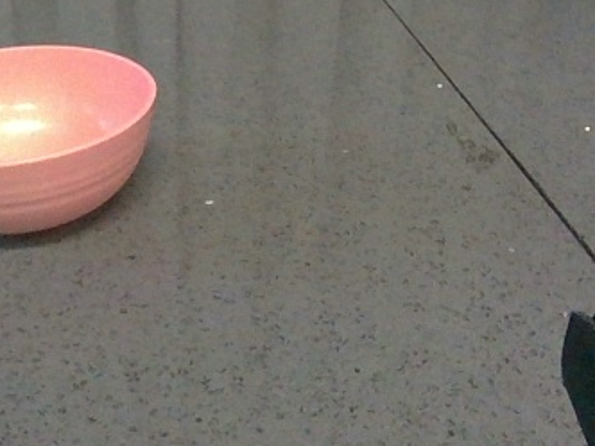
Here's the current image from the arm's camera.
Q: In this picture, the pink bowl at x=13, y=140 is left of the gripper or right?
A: left
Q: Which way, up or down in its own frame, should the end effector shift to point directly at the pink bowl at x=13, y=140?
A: down
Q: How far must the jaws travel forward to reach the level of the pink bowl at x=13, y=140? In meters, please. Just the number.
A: 0.274
